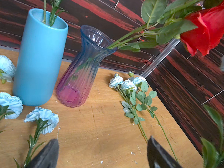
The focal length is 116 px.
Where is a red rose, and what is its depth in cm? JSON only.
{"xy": [206, 29], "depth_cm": 15.2}
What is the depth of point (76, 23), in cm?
44.2
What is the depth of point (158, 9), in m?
0.174
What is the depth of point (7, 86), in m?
0.313
